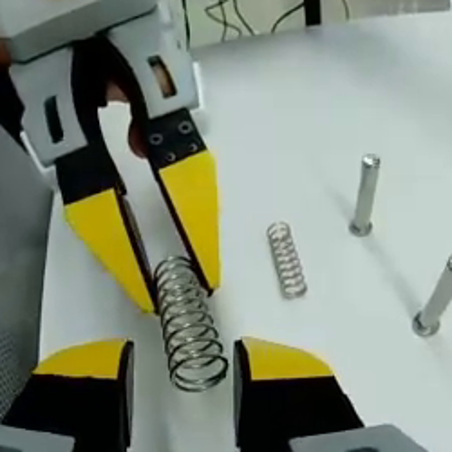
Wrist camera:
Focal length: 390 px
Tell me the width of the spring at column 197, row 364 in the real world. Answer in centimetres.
1.6 centimeters
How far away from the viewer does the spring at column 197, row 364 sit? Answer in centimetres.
10.5 centimeters
